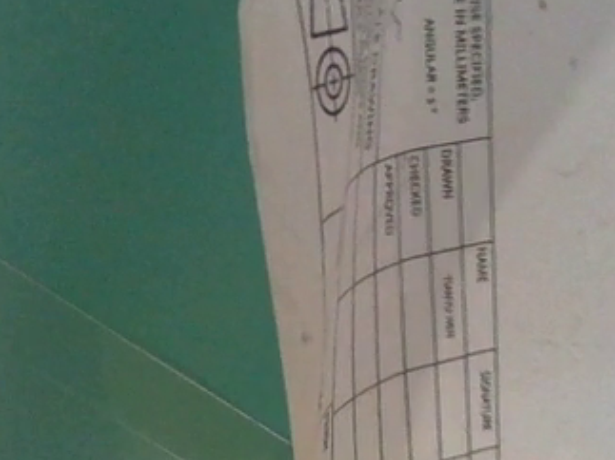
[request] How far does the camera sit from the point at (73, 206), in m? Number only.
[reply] 0.093
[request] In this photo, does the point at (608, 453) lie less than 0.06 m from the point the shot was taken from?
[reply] No.
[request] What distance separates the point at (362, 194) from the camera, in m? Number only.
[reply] 0.098
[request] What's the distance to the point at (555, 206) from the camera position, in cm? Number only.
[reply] 10.3
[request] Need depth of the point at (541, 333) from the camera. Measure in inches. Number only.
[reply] 4.2
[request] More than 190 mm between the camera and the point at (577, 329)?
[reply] No.
